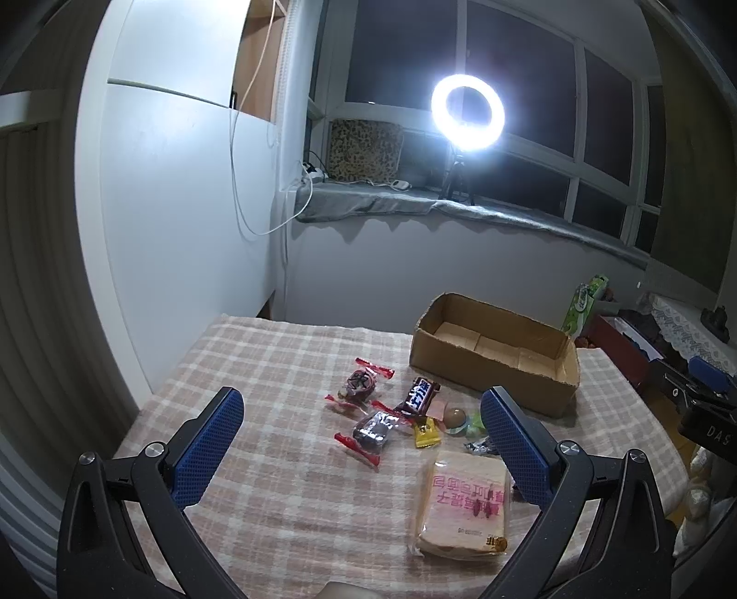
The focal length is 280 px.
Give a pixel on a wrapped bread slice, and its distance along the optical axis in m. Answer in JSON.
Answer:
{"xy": [465, 502], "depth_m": 0.186}

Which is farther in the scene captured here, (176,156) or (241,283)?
(241,283)

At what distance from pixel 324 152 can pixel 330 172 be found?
13.4 cm

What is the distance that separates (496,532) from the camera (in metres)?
0.158

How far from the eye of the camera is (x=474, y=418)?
312 millimetres

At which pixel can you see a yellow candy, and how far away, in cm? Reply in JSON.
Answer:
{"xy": [426, 433], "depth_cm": 29.7}

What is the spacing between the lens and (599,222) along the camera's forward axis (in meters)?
1.451

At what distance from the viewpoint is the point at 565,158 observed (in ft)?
4.203

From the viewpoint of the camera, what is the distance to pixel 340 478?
0.799ft

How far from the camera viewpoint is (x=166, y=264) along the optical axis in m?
0.328

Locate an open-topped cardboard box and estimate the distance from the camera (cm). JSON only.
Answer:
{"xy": [495, 369], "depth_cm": 34.2}

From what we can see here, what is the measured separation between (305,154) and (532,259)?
1157mm

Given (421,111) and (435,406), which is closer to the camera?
(435,406)

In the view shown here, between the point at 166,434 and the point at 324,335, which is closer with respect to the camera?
the point at 166,434

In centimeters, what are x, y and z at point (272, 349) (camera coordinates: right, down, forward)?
(-14.0, 6.7, 42.0)

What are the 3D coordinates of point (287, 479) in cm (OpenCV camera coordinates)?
(-7.5, 17.1, 23.5)

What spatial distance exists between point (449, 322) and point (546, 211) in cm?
151.0

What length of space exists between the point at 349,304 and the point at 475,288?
1.386 feet

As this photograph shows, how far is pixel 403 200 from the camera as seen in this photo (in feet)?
2.542

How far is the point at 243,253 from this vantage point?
24.09 inches

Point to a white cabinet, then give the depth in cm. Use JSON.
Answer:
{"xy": [161, 231], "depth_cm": 30.5}
